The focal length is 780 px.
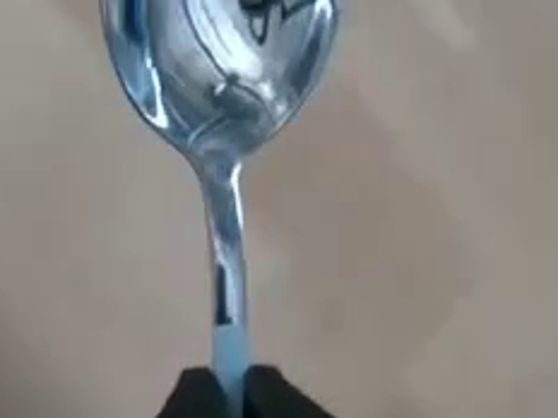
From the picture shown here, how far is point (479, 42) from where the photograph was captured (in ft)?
0.78

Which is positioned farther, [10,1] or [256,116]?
[10,1]

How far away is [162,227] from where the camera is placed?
0.20 m

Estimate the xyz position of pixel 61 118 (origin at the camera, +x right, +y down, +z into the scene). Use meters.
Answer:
(-0.056, -0.023, 0.195)

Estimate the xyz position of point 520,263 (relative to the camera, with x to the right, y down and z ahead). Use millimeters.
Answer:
(70, 17, 241)

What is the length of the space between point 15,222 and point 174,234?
0.135ft

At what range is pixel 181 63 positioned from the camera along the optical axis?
0.11 m

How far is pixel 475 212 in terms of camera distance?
0.773 ft

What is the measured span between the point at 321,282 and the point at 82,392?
7.2cm

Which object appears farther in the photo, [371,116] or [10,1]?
[371,116]

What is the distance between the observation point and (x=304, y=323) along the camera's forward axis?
0.22 metres

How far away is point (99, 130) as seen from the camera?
198 mm

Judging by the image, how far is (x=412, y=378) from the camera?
22.8 cm

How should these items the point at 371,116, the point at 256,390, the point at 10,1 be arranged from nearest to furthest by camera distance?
the point at 256,390, the point at 10,1, the point at 371,116

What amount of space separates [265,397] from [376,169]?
0.14 metres

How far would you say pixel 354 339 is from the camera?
0.728 ft

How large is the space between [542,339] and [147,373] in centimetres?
12.0

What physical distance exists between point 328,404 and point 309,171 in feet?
0.21

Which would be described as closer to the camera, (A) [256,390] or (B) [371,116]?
(A) [256,390]

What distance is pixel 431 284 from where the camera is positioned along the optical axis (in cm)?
23.1

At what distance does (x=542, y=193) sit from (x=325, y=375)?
8.5cm

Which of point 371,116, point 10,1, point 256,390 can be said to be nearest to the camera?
point 256,390

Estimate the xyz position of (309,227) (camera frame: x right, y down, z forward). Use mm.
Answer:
(8, 5, 218)
